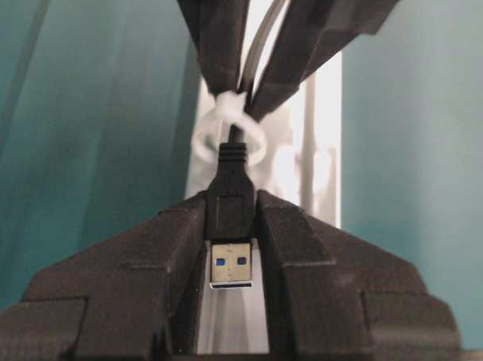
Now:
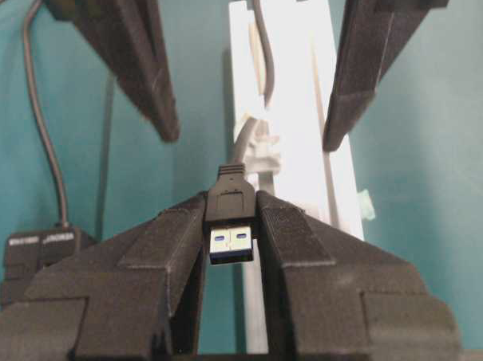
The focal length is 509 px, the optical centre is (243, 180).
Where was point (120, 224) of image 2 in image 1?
[10, 211]
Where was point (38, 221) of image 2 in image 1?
out of view
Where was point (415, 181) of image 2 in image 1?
[406, 237]
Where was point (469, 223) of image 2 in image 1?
[462, 305]
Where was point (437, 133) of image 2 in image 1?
[442, 183]
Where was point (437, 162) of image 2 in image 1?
[436, 220]
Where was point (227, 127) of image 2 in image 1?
[184, 114]
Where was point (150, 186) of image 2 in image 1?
[63, 168]
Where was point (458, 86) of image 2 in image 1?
[474, 131]
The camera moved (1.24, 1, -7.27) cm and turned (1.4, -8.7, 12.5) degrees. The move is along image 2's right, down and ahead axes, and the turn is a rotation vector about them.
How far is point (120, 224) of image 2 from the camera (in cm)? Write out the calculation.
Same point in image 1: (10, 211)
Lens distortion: small
With the camera's turn undone = (10, 211) rotated by (-1.4, 8.7, -12.5) degrees = (110, 261)
Parallax in y = 261 - 224 = 37 px
Pixels from centre = 261 - 180 = 81 px
Depth = (focal length * move down - pixels from centre * move ahead) / parallax = (509 * 1 - 81 * (-7.27)) / 37 = (509 - (-588.87)) / 37 = 1097.87 / 37 = 29.7 cm
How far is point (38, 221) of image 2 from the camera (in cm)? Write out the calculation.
Same point in image 1: out of view, so can't triangulate
Estimated depth ~ 30.8 cm
